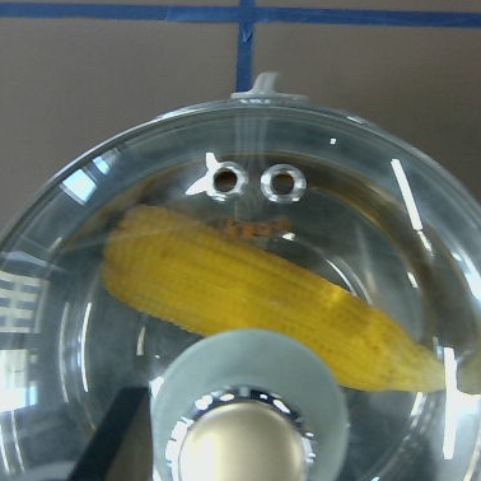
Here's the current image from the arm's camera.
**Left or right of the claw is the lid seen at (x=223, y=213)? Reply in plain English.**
To grasp the lid seen at (x=223, y=213), the jaws have to slide left.

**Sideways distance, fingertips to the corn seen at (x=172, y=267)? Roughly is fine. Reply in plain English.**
To line the gripper up with the corn seen at (x=172, y=267), it needs to move 0.06 m to the left.

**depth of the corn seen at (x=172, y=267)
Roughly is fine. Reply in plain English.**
From where the picture was taken, the corn seen at (x=172, y=267) is about 0.27 m away.

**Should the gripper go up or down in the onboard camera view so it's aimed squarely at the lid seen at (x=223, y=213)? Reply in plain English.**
To be aimed dead at the lid seen at (x=223, y=213), I should move in my camera view up.

